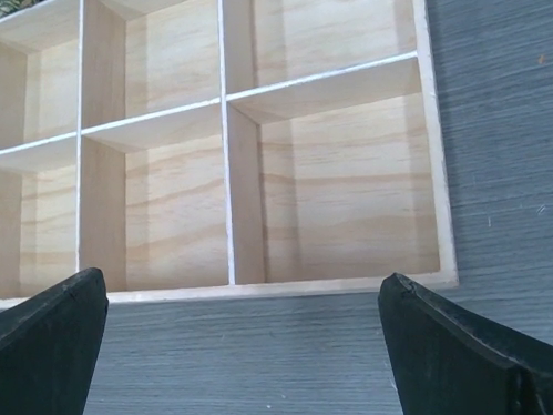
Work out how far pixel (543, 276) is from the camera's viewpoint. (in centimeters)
24.8 cm

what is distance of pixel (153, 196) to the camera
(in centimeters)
34.0 cm

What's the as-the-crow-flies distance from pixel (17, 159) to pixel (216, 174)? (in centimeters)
15.7 cm

